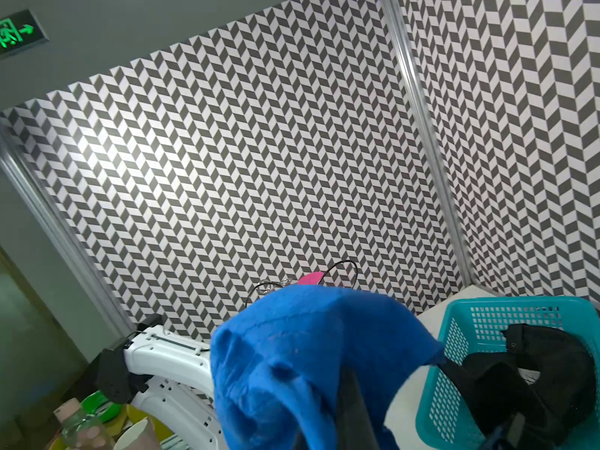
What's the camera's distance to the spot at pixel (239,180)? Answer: 0.690 m.
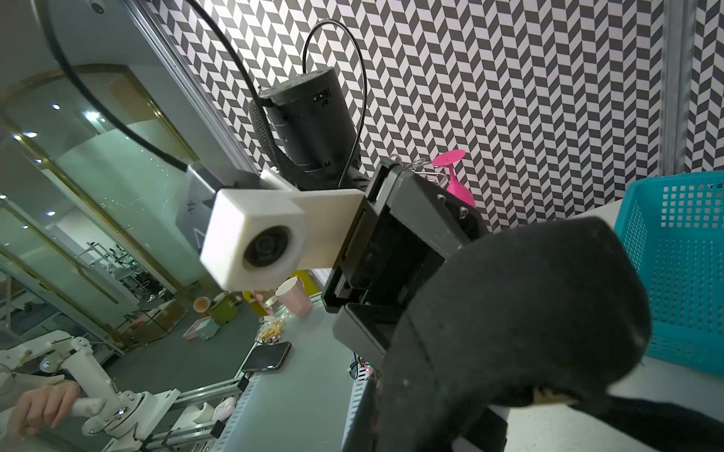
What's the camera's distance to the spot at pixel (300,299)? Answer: 0.825 m.
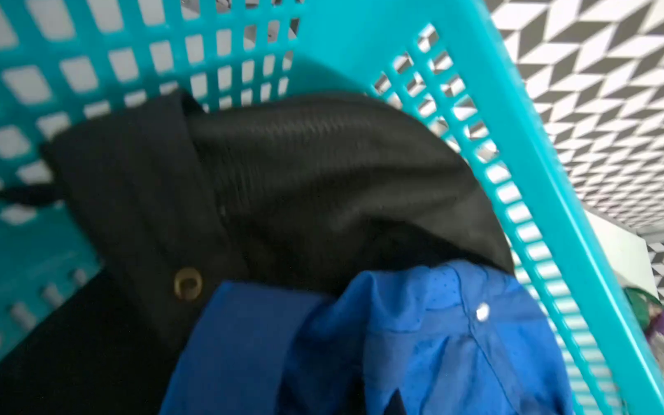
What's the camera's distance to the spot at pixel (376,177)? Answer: 0.135 m.
